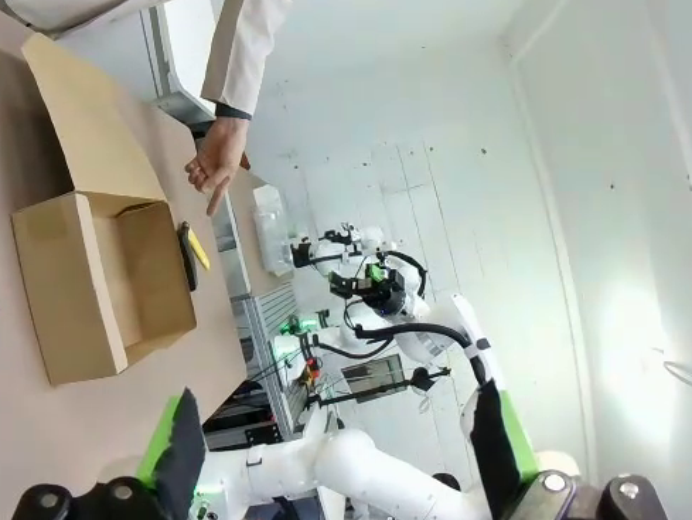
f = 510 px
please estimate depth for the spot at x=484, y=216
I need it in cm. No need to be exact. 344 cm
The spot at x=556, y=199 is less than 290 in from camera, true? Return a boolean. true
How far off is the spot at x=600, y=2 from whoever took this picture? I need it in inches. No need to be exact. 80 in
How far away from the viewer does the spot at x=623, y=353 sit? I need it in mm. 2805 mm
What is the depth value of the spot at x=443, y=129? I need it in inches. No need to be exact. 133 in
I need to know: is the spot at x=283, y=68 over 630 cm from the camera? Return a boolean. false
